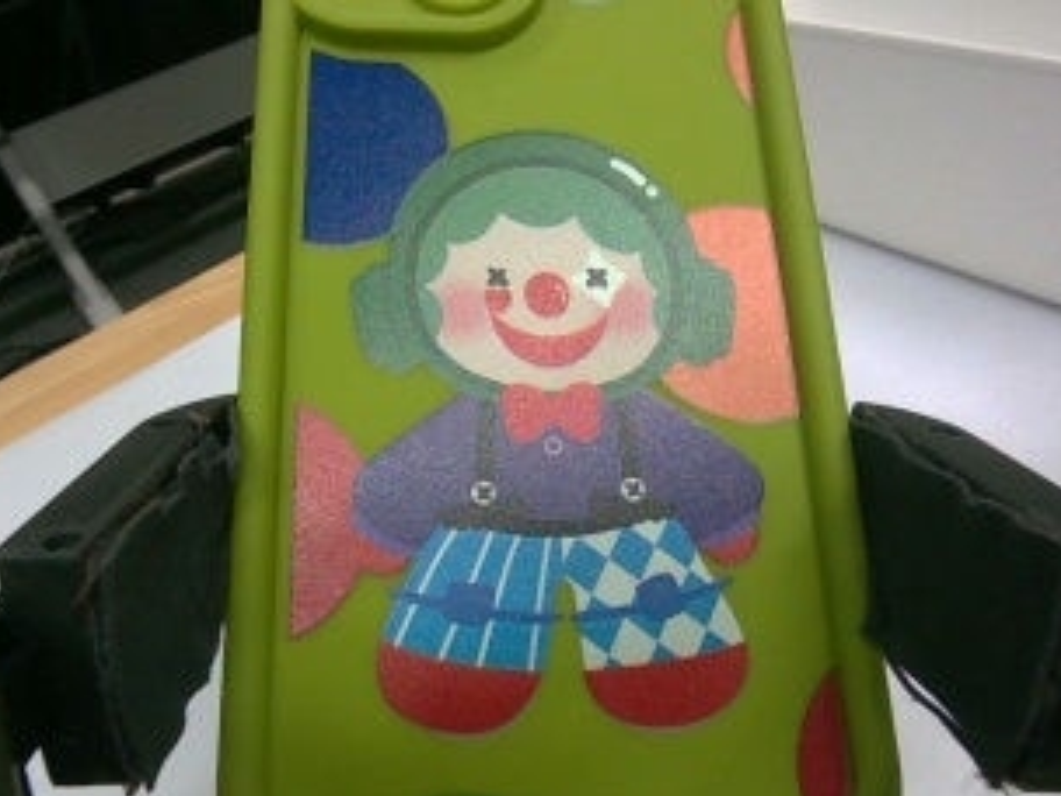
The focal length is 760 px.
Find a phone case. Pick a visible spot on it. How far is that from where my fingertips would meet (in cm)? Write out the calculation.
Where the fingertips would meet: pixel (535, 470), depth ≈ 11.4 cm
Phone case: pixel (549, 654), depth ≈ 8.0 cm
Forward = object depth - fingertip depth = 8.0 - 11.4 = -3.4 cm
Right of the fingertips ≈ -0.1 cm
Down from the fingertips ≈ 1.7 cm
Total distance = √(forward² + right² + down²) = √((-3.4)² + (-0.1)² + 1.7²) = 3.8 cm
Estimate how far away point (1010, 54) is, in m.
0.262
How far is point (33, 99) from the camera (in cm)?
164.7
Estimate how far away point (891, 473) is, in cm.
7.9
